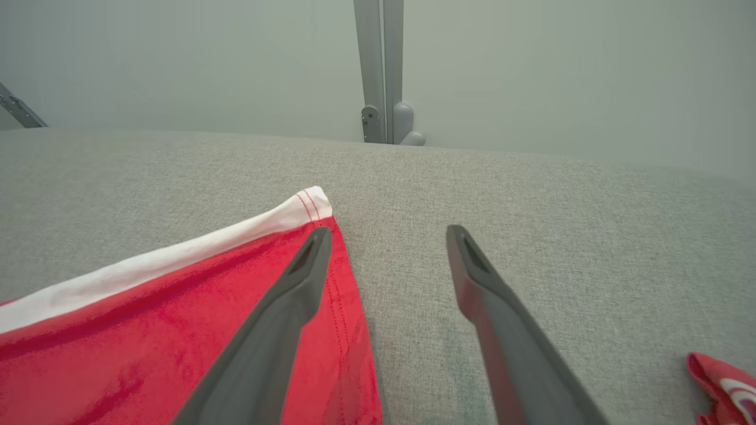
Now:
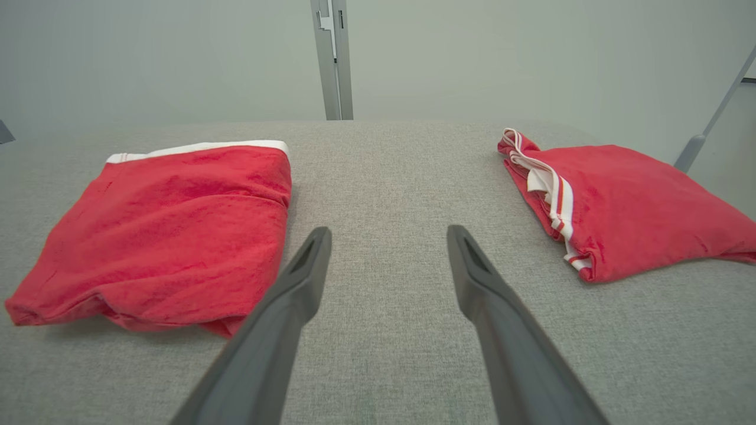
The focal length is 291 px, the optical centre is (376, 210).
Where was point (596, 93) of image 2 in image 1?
out of view
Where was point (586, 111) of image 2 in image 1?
out of view
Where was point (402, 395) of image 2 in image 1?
out of view
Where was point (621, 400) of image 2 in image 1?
out of view
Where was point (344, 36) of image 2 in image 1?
out of view
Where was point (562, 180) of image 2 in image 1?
out of view
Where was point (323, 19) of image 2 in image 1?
out of view
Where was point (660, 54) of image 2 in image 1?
out of view
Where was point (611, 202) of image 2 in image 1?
out of view
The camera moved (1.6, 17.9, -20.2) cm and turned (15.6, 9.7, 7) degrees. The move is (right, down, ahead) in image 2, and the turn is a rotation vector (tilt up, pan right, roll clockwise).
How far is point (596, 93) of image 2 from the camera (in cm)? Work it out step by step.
In image 1: out of view, so can't triangulate
Depth ≈ 72.3 cm
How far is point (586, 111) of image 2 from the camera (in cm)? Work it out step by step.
In image 1: out of view, so can't triangulate
Depth ≈ 75.4 cm
